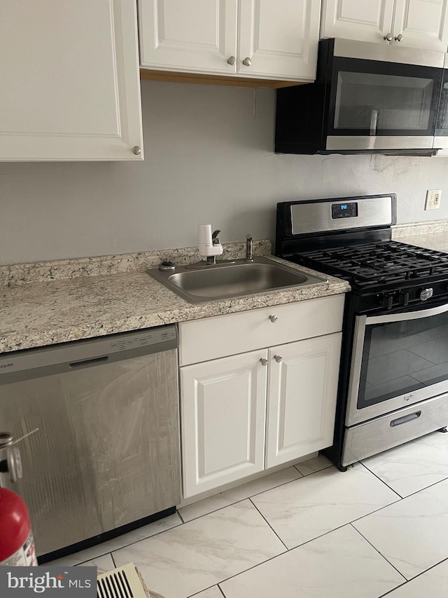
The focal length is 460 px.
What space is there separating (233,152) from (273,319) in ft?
2.74

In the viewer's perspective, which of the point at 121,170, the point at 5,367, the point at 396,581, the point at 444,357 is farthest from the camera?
the point at 444,357

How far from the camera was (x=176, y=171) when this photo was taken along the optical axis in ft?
6.44

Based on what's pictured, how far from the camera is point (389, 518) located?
1841mm

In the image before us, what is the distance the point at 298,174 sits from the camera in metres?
2.26

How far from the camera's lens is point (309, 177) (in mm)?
2285

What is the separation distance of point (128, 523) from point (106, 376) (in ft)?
2.07

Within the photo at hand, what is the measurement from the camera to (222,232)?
2158 mm

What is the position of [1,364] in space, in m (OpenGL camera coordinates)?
(-0.62, -0.18, -1.29)

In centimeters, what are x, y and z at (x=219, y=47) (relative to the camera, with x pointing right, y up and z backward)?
(-2, 87, -160)

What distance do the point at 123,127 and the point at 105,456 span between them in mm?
1089

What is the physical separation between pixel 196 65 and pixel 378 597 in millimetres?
1883

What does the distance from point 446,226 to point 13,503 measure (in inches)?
111

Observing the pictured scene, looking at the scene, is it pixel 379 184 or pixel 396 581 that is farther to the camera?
pixel 379 184

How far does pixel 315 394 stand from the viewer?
6.37ft

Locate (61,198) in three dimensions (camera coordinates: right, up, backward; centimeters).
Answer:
(-63, 39, -178)

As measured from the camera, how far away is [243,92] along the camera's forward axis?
2023mm

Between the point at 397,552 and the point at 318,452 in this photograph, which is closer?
the point at 397,552

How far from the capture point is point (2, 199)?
169 cm

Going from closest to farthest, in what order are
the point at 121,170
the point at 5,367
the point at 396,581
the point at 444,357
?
the point at 5,367
the point at 396,581
the point at 121,170
the point at 444,357

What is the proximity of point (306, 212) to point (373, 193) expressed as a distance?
52 cm

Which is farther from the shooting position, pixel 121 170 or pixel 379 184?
pixel 379 184

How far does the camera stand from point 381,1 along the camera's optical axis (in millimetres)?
1809
